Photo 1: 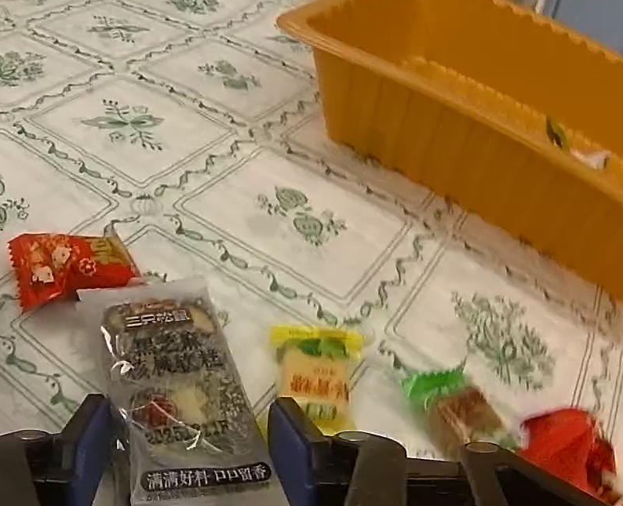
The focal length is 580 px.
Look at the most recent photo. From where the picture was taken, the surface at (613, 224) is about 24.0 cm away.
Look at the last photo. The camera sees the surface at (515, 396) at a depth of 21.1 cm.
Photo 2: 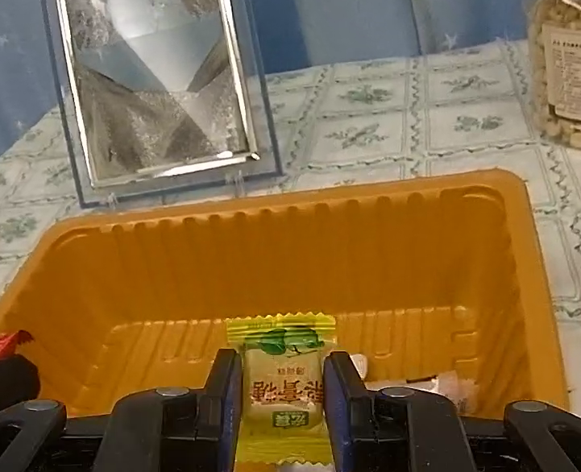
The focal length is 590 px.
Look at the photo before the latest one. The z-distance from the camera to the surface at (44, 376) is 16.9 cm.
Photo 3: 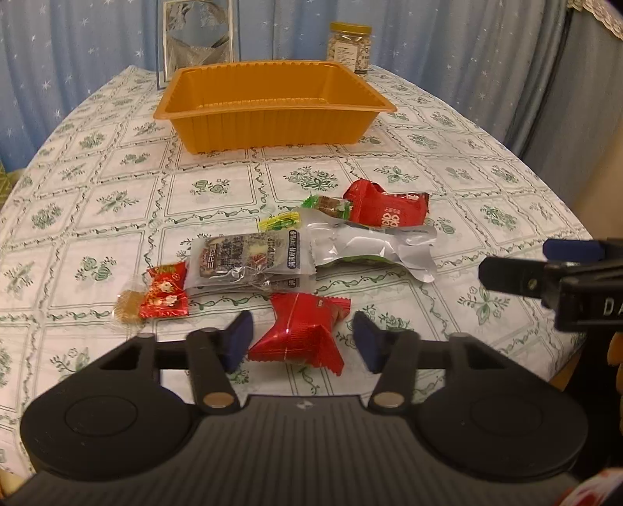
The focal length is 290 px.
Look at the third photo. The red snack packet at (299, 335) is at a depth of 13.5 cm.
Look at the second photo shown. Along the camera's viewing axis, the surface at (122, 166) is 46.9 cm out.
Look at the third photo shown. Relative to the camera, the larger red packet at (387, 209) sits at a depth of 22.5 cm.
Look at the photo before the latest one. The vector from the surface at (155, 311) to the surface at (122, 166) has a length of 16.1 cm.
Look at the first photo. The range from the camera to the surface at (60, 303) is 19.3 cm.
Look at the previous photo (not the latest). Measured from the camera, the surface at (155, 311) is 35.5 cm away.
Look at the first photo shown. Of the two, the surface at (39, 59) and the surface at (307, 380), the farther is the surface at (39, 59).
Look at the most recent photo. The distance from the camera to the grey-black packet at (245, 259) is 18.3 cm.
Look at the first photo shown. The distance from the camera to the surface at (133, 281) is 20.0 cm.
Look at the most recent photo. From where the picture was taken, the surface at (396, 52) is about 83.0 cm away.
